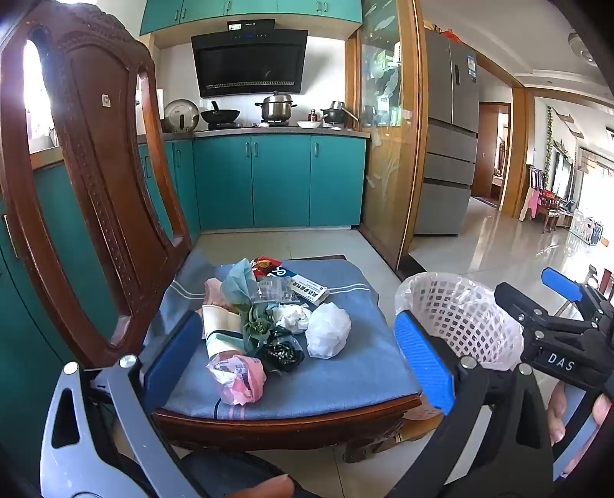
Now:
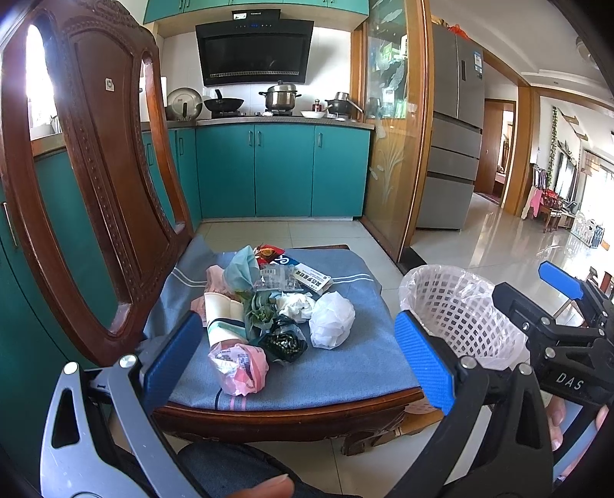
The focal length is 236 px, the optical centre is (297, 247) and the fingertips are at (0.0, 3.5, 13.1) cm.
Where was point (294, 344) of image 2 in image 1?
[291, 354]
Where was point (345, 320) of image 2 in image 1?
[341, 331]
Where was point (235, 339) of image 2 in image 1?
[232, 350]
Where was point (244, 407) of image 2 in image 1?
[243, 416]
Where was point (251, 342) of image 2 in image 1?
[249, 353]
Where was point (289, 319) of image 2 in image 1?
[286, 330]
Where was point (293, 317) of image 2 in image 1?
[290, 328]
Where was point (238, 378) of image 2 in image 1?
[236, 388]
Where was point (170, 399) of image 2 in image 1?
[170, 408]
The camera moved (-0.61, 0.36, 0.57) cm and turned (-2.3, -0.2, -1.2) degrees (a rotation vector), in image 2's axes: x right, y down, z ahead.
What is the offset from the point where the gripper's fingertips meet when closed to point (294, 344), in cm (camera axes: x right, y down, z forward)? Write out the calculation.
Match in image 1: (291, 354)
Lens distortion: small
Corrected for the turn = (291, 354) rotated by (2.3, 0.2, 1.2) degrees = (290, 343)
Shift in x = 290 - 294 = -4 px, too small to triangulate
Depth by eye ≈ 30.3 cm
Right of the camera ≈ -0.3 cm
Down from the camera ≈ 13.3 cm
From the fingertips = (right, down, depth) - fingertips = (-0.3, 13.3, 30.3) - (0.0, 3.5, 13.1) = (-0.3, 9.8, 17.2) cm
Between the fingers? no
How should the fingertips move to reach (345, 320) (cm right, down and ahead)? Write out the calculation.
Match in image 1: (341, 331)
Lens distortion: small
Corrected for the turn = (341, 331) rotated by (2.3, 0.2, 1.2) degrees = (340, 321)
Shift in x = 340 - 345 = -5 px, too small to triangulate
Depth by eye ≈ 31.1 cm
Right of the camera ≈ 6.7 cm
Down from the camera ≈ 10.2 cm
From the fingertips = (right, down, depth) - fingertips = (6.7, 10.2, 31.1) - (0.0, 3.5, 13.1) = (6.7, 6.7, 18.0) cm
Between the fingers? no
